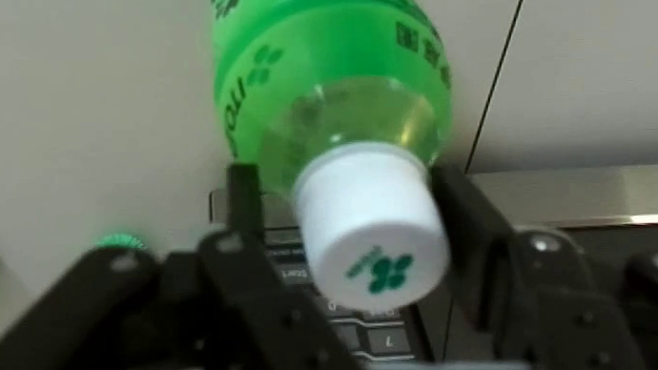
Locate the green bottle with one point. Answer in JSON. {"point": [324, 6]}
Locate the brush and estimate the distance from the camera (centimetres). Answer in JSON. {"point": null, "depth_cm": null}
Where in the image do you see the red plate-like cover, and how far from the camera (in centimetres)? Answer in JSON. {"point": null, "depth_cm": null}
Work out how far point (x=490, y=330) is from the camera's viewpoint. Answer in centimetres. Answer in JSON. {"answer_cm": 14.5}
